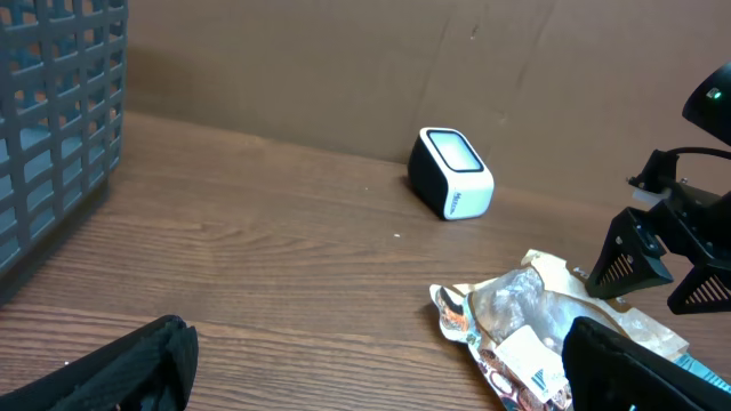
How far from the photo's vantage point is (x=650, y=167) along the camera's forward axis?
35.6 centimetres

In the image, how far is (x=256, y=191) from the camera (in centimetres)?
45.7

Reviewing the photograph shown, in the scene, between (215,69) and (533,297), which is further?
(215,69)

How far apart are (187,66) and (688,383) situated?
0.622 metres

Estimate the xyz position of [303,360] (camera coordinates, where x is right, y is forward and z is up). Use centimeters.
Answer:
(-4.8, 27.6, -11.5)

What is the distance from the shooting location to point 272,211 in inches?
16.83

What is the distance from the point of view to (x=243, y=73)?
55.3 cm

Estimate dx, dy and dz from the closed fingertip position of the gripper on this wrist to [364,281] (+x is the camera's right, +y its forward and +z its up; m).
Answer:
(-0.002, 0.272, -0.040)

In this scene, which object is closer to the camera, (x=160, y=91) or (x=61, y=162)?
(x=61, y=162)

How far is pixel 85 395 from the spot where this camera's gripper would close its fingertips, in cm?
5.7

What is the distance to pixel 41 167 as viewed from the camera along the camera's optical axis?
240mm

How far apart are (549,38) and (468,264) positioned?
0.375 metres

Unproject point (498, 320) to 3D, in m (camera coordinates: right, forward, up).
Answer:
(0.112, 0.317, -0.098)

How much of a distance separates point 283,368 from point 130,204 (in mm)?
242

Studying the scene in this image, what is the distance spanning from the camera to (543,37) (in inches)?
21.71

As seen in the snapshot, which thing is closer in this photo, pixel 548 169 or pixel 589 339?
pixel 589 339

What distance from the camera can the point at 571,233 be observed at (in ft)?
1.878

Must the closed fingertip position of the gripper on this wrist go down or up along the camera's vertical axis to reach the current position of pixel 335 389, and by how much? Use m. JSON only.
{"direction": "down", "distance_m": 0.097}

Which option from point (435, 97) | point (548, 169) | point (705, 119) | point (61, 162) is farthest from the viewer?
point (548, 169)

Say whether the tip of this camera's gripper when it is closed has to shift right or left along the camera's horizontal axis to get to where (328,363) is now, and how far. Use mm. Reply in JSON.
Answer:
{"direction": "left", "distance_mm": 28}

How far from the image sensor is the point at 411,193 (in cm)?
55.5

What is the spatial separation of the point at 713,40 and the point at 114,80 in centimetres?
80.2

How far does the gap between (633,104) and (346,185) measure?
0.500 meters

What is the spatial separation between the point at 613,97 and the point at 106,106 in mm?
697

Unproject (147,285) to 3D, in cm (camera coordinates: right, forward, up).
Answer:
(-17.7, 29.8, -6.4)

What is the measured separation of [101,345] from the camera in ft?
0.810

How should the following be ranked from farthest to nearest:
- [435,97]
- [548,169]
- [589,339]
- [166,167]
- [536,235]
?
[548,169] → [435,97] → [536,235] → [166,167] → [589,339]
